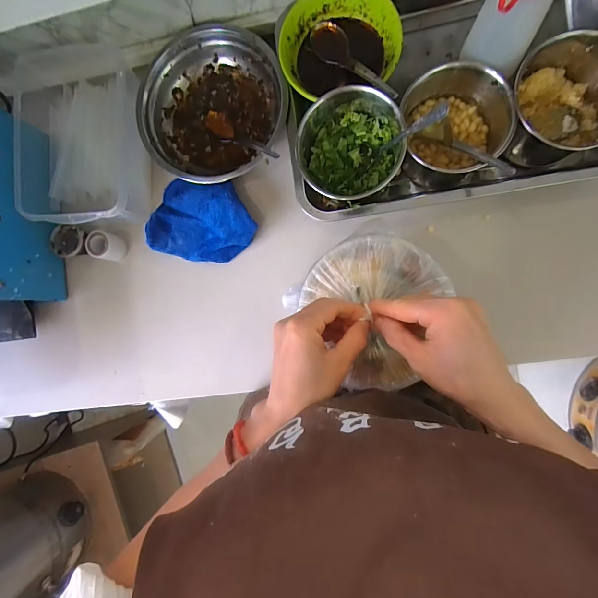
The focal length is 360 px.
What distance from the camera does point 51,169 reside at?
0.512 metres

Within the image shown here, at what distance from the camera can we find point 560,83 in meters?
0.418

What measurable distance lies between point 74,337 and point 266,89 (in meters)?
0.466

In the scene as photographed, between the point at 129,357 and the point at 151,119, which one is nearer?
the point at 151,119

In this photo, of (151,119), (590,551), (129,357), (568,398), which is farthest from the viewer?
(568,398)

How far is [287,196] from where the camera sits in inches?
19.56

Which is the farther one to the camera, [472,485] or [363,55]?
[363,55]

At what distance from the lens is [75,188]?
521 mm

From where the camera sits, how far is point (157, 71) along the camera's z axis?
0.476 metres

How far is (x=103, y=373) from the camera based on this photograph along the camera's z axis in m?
0.541

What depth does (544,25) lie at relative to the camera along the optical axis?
0.477m

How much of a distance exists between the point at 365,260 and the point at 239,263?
23.0cm

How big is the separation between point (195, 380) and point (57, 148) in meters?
0.392

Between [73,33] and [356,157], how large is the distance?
39.9 cm

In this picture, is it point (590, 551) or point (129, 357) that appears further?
point (129, 357)

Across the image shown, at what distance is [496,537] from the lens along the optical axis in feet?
0.495

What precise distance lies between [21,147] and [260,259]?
13.69 inches

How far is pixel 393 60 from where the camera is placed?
16.82 inches

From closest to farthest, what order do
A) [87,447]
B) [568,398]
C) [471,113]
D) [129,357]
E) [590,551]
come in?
[590,551]
[471,113]
[129,357]
[568,398]
[87,447]

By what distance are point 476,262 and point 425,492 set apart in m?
0.384

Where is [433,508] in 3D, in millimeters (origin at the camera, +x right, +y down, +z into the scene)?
(62, 96, 163)

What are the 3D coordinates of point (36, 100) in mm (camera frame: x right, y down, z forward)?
(-361, -273, 490)

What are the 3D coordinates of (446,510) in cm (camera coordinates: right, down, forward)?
(6.7, 9.6, 16.2)
